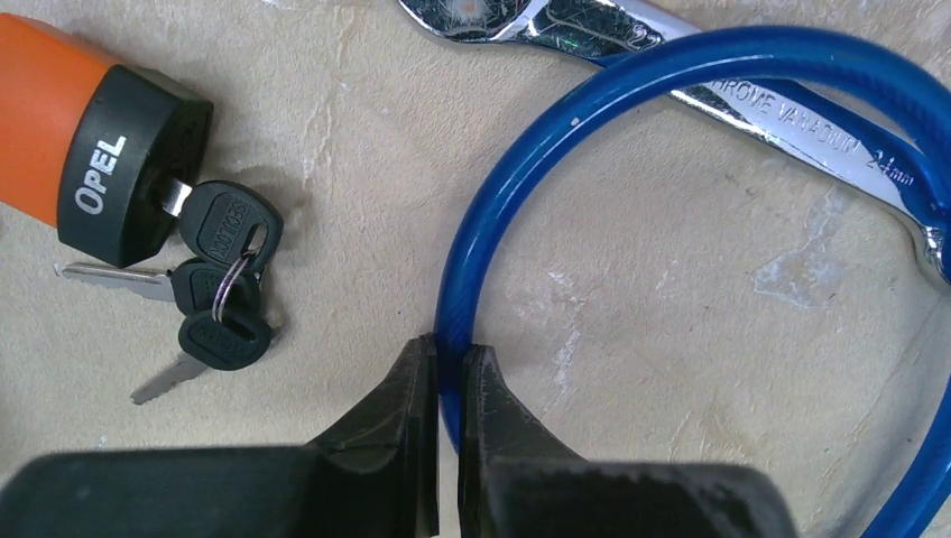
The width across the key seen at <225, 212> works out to 2.4cm.
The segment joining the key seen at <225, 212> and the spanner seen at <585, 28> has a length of 10.1cm.
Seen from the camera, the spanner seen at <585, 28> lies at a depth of 12.1cm.
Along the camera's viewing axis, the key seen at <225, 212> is 11.7cm out.
